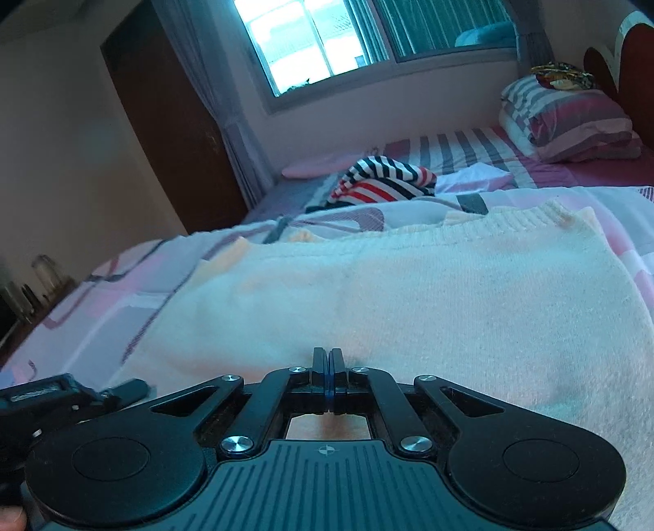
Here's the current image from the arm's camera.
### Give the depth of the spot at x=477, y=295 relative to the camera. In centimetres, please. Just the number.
17.4

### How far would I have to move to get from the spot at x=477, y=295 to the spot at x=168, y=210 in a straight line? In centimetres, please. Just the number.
269.5

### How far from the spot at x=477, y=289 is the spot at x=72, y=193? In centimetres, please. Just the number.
249.8

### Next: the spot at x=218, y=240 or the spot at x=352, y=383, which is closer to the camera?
spot at x=352, y=383

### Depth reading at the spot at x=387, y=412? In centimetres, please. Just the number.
6.8

